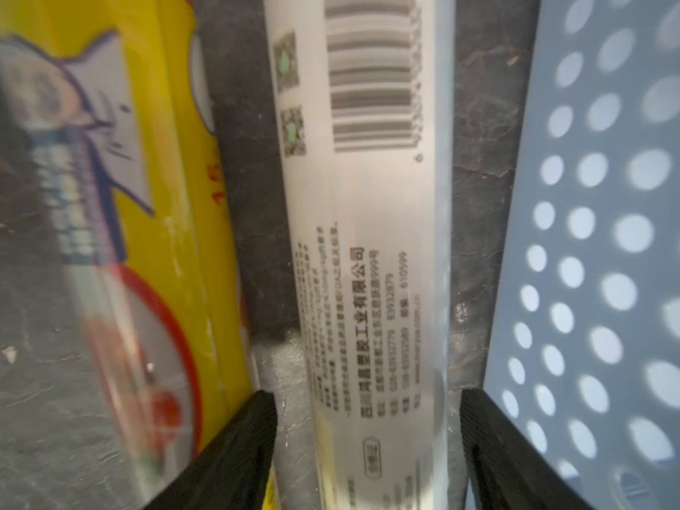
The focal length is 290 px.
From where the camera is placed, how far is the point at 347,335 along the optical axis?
0.261ft

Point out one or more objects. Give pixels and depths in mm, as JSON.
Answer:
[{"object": "yellow roll", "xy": [162, 177], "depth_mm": 70}, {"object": "basket wall", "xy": [613, 264], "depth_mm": 76}]

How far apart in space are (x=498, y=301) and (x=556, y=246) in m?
0.040

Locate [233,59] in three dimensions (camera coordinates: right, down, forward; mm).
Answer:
(-35, -61, 97)

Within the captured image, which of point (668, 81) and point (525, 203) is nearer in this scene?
point (668, 81)

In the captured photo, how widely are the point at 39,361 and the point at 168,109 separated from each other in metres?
0.108

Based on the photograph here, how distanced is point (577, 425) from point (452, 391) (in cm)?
5.7

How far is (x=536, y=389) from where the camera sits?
4.19 inches

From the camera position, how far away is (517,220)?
11.4 centimetres

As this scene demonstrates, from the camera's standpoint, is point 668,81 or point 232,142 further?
point 232,142

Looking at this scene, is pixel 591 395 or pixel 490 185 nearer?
pixel 591 395

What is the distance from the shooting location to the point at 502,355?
126mm

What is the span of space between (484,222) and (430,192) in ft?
0.213

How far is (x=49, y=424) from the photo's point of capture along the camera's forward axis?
121mm

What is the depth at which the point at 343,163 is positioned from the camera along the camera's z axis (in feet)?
0.223

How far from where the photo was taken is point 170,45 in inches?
2.57

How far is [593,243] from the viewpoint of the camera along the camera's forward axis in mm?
82

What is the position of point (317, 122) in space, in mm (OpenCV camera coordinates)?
(-5, -29, 67)
